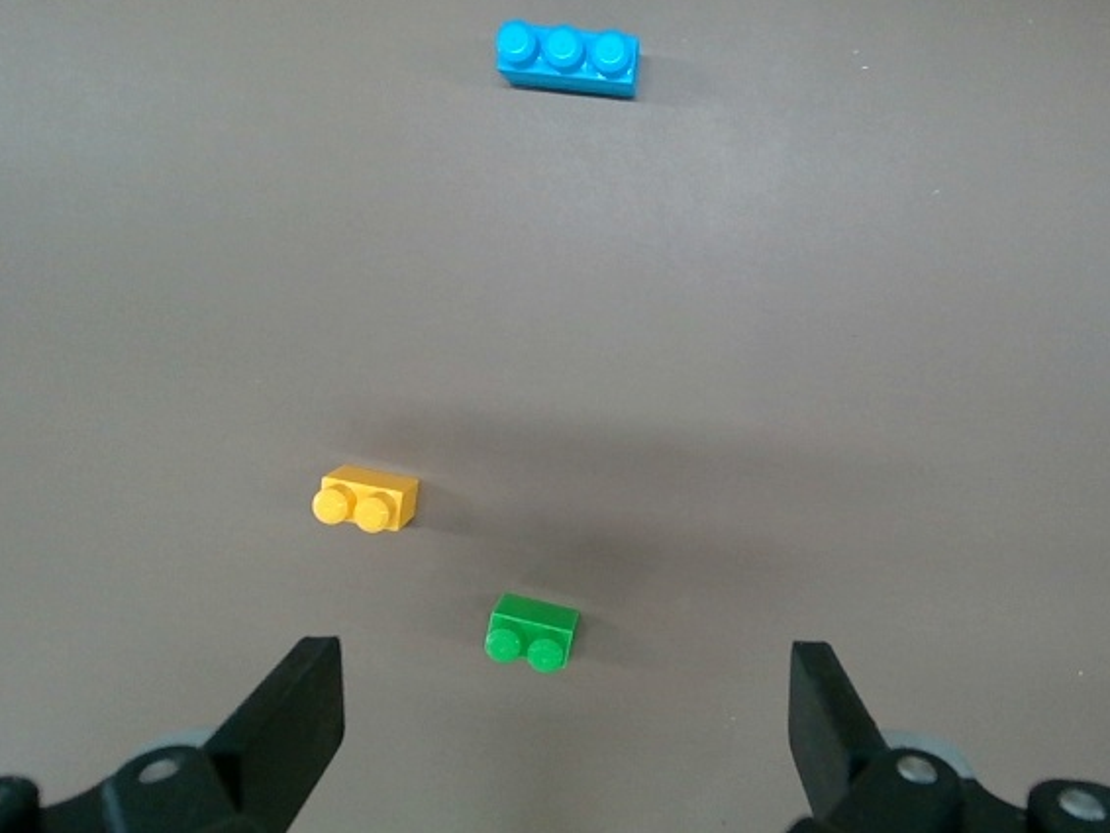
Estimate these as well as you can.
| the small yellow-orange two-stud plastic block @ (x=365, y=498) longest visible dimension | 0.070 meters |
